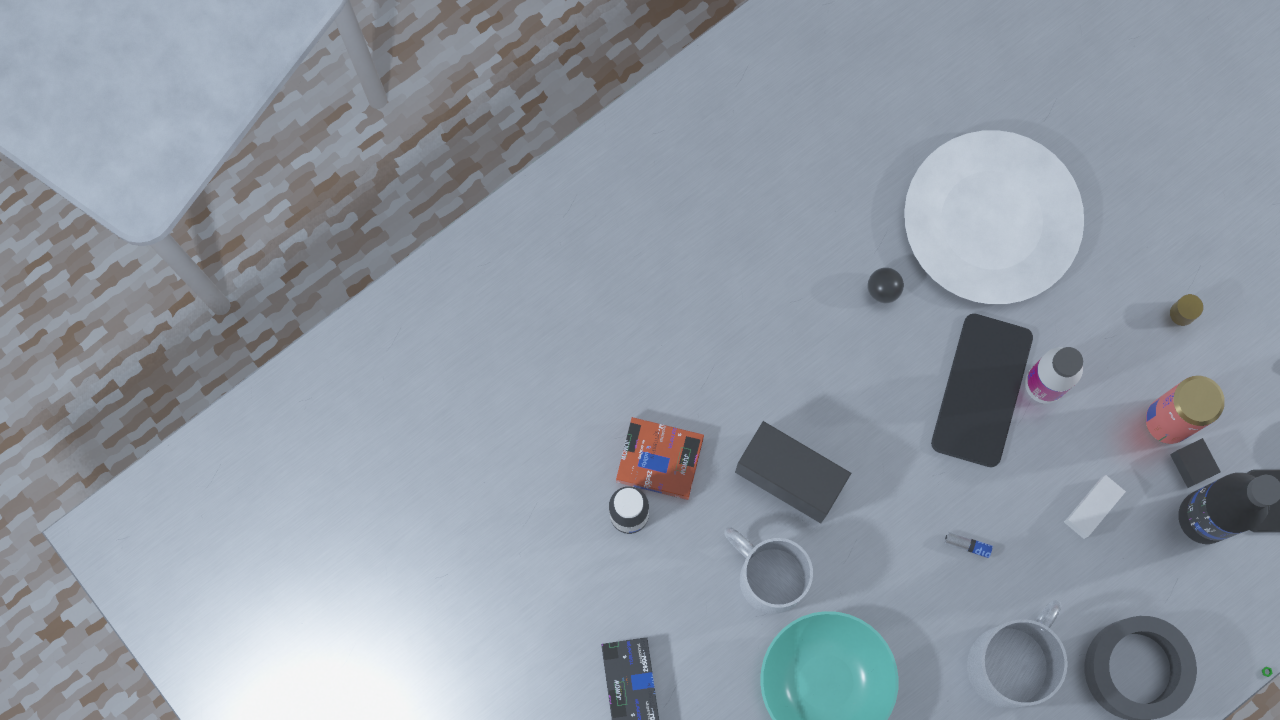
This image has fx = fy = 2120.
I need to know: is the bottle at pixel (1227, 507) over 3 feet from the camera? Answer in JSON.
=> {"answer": true}
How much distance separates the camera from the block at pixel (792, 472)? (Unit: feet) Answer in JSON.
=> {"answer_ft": 7.3}
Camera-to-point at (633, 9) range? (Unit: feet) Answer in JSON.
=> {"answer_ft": 10.3}
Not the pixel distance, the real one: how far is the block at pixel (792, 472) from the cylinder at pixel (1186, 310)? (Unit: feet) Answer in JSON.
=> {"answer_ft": 1.6}
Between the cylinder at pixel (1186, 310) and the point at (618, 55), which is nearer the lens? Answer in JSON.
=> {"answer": "cylinder at pixel (1186, 310)"}
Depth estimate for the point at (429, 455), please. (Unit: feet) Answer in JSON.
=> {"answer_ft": 7.6}
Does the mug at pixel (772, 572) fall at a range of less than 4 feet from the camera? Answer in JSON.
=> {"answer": false}
